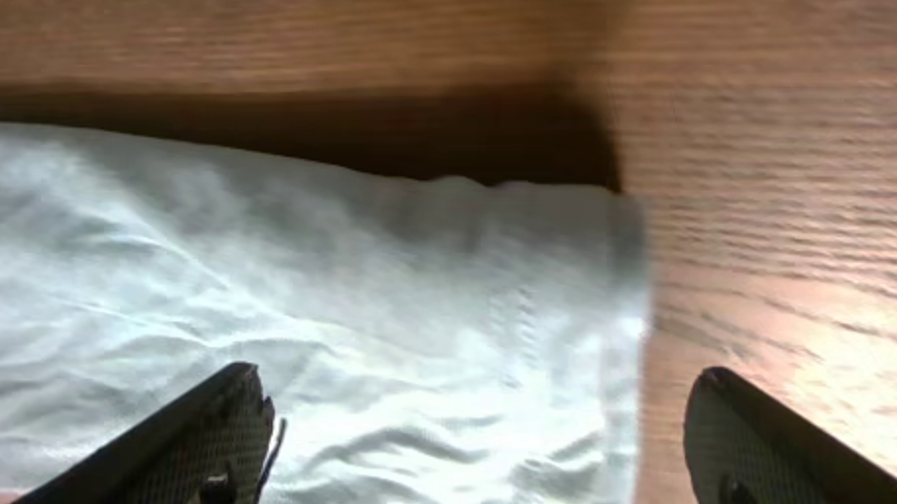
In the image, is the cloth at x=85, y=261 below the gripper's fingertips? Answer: no
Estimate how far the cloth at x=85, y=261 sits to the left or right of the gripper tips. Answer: left: 99 mm
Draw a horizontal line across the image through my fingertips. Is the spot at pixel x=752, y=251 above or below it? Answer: above
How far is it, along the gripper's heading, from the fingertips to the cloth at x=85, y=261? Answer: roughly 63 mm
